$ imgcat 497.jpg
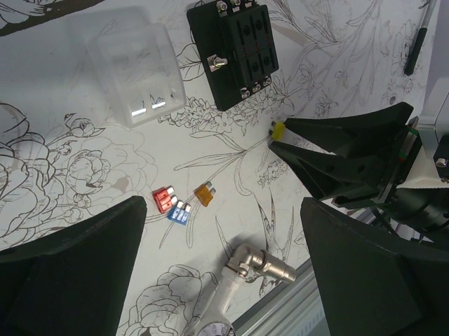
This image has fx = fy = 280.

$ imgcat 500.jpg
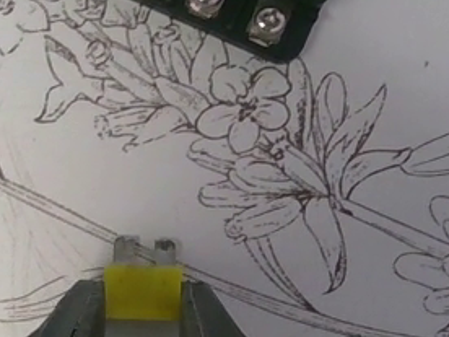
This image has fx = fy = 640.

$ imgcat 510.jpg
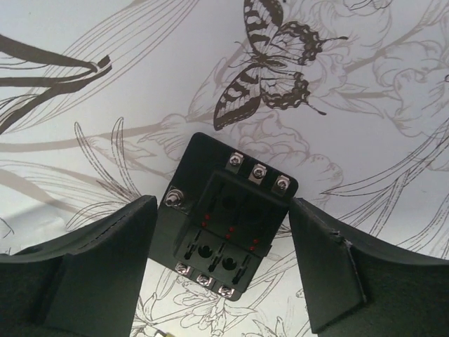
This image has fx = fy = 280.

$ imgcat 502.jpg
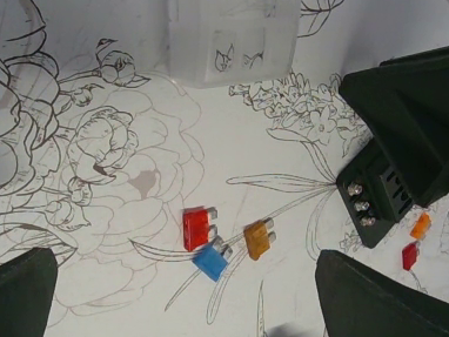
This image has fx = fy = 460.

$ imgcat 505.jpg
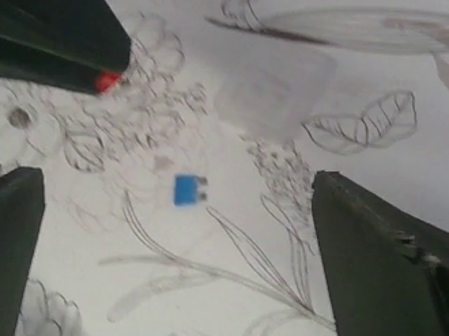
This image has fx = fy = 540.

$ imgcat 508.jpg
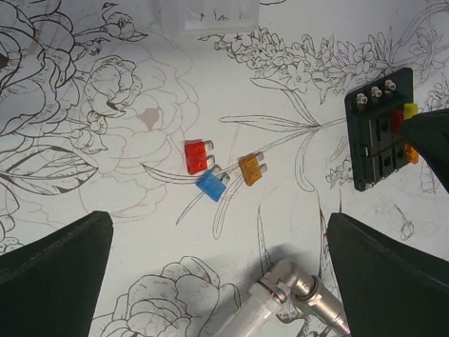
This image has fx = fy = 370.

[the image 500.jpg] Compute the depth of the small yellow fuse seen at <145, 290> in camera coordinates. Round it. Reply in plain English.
That's 14cm.
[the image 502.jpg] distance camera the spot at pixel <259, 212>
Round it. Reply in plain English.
It's about 25cm away.
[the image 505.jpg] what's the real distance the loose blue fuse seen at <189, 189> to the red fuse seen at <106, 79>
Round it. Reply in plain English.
Roughly 14cm.
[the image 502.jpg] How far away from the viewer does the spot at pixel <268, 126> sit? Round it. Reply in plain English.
It's 23cm away.
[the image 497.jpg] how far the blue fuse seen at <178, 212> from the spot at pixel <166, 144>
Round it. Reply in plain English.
Roughly 6cm in a straight line.
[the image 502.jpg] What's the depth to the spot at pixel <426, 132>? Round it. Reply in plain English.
21cm, roughly.
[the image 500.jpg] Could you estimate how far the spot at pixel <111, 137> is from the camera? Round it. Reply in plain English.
That's 15cm.
